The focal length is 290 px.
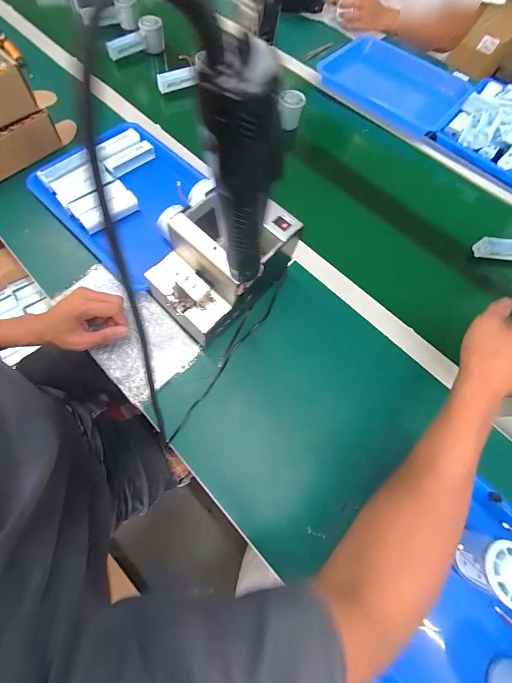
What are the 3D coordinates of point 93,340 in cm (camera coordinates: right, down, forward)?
(-23.3, -0.4, 38.8)

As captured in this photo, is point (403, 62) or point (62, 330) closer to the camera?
point (62, 330)

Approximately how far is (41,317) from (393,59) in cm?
104.2

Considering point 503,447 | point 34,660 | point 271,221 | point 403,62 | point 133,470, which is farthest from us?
point 403,62

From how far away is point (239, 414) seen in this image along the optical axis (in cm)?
45.7

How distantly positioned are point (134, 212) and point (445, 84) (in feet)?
2.903

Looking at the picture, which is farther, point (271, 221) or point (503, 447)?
point (503, 447)

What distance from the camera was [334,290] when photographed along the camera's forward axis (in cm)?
51.8

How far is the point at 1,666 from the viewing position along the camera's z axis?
14.2 centimetres

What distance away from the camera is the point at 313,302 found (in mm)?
498

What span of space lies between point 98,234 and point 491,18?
2206mm

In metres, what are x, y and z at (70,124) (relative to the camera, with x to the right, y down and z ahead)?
(-0.404, -0.467, 0.520)

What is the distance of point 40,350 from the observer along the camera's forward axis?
23.90 inches

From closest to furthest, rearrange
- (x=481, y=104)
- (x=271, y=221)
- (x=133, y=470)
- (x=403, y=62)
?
(x=271, y=221), (x=133, y=470), (x=481, y=104), (x=403, y=62)

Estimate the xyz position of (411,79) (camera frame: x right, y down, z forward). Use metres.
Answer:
(0.412, -0.715, 0.746)

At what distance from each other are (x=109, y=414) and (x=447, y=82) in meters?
1.173

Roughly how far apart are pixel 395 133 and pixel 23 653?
0.936 meters

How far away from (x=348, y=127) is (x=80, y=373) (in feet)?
2.832

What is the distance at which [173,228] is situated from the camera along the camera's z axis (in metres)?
0.343

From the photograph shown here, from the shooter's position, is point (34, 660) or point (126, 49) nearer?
point (34, 660)

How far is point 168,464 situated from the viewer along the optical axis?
0.596 m

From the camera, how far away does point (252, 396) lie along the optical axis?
469mm

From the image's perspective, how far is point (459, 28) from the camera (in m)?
0.772
